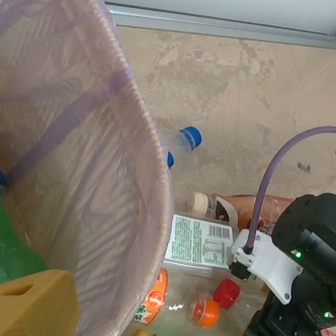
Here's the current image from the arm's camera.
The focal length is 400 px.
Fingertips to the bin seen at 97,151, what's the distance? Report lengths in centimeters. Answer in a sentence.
Distance is 12.6 cm.
